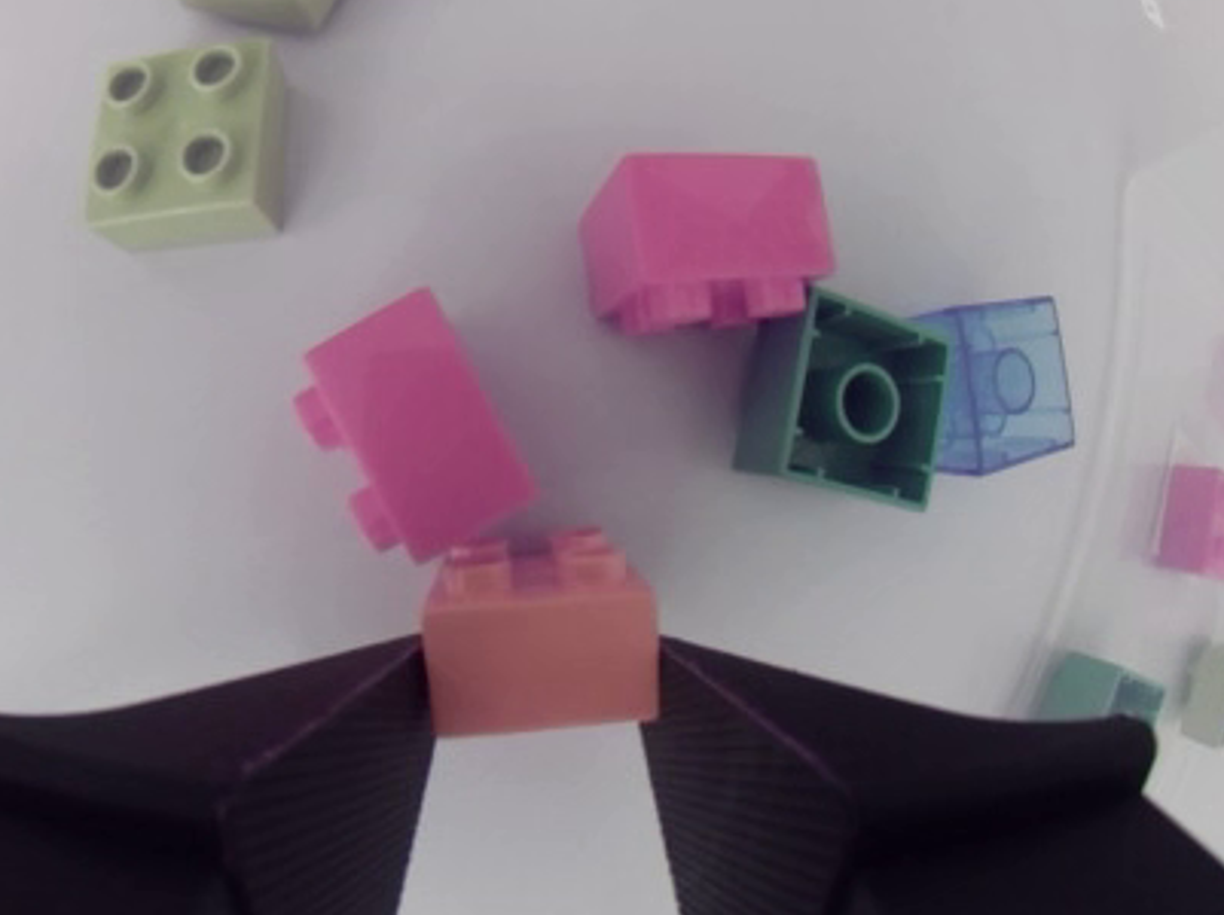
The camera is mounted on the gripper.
If the pink brick at [398, 407] were slid straight toward the pale green brick at [187, 166], would it move right or left across the image?
Answer: left
On the horizontal interval spanning the centers of the pale green brick at [187, 166] and the pink brick at [398, 407], which end, right or left, is the pink brick at [398, 407] at?
Answer: right
